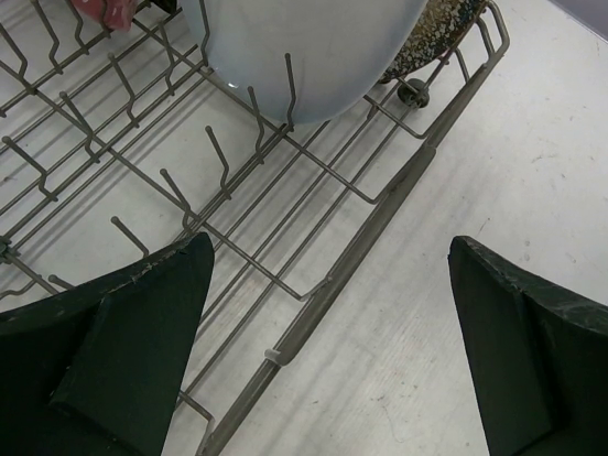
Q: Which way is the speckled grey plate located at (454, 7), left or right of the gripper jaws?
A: Right.
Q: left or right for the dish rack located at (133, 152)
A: Left.
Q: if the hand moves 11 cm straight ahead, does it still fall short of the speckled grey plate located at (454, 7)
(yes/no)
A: Yes.
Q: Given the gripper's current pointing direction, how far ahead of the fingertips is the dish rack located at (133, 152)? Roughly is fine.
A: 0.20 m.
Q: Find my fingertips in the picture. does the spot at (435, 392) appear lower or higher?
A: Lower.
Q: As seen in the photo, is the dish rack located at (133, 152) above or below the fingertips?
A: Above.
